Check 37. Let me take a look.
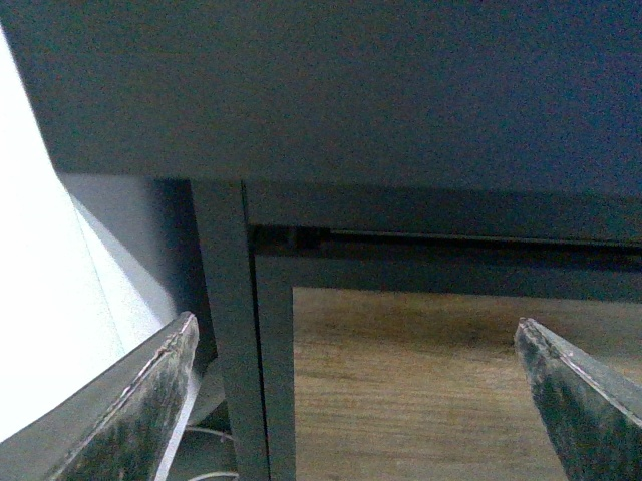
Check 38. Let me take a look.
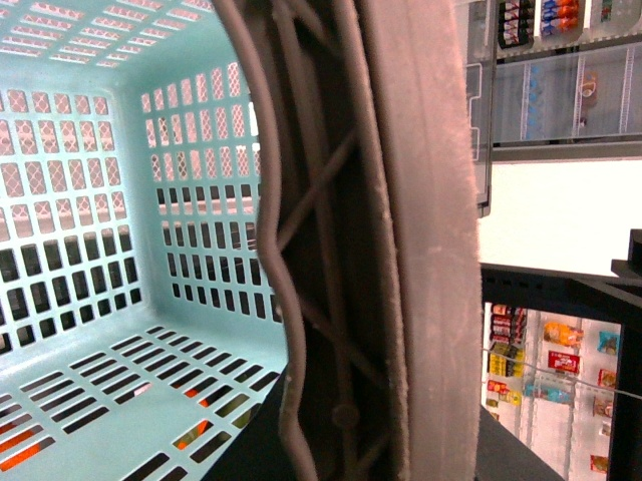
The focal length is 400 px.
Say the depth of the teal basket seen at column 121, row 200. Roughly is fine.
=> Around 320 mm.
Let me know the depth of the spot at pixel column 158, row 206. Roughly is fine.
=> 326 mm, roughly.
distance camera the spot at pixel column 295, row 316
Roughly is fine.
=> Estimated at 75 mm.
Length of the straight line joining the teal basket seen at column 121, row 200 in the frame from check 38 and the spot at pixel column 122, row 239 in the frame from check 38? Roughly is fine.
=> I'd say 32 mm.
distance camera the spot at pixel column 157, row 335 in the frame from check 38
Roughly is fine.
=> 326 mm.
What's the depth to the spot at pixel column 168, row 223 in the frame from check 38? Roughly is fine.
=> The spot at pixel column 168, row 223 in the frame from check 38 sits about 326 mm away.
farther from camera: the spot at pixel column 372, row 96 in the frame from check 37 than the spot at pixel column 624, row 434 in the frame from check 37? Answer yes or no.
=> yes
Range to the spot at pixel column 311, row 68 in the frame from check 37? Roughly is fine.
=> Its depth is about 162 mm.
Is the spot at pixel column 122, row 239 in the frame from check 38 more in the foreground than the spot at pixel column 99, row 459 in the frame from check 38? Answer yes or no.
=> no
